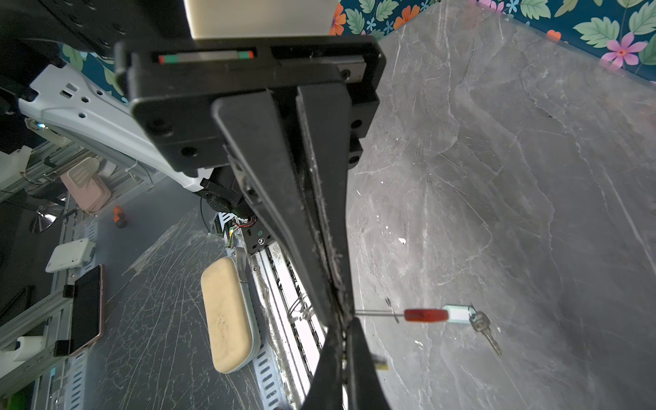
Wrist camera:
<question>please estimate depth for the pale cylindrical tag seen at x=458, y=314
Reply in plain English.</question>
<answer>From the lens, the pale cylindrical tag seen at x=458, y=314 is about 0.344m away.</answer>
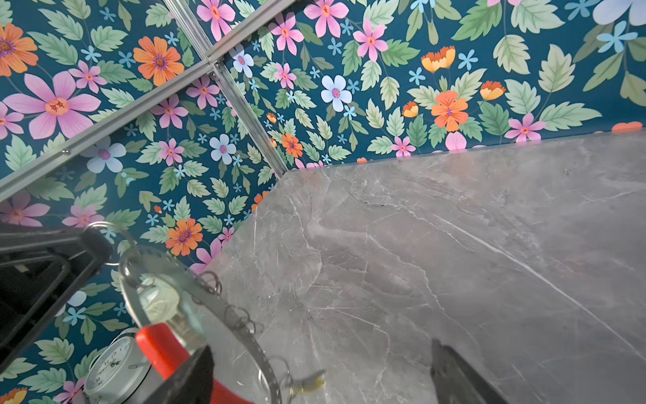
<question>please estimate depth for the yellow tag seen at x=310, y=383
Reply in plain English.</question>
<answer>From the lens, the yellow tag seen at x=310, y=383 is about 0.363m away.</answer>
